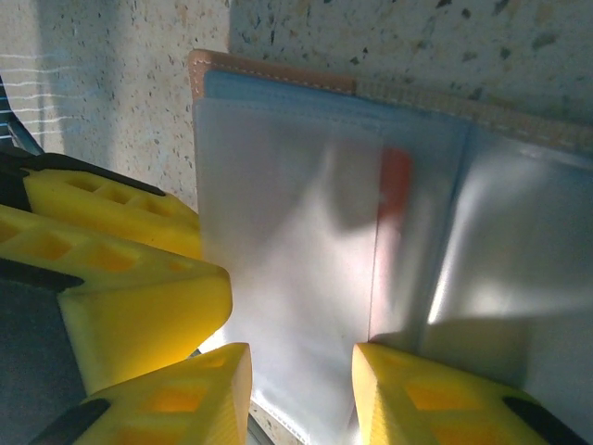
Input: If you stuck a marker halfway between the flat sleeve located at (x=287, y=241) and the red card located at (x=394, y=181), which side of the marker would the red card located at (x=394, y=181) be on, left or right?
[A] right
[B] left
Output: A
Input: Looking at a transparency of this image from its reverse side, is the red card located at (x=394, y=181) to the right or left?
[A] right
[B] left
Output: B
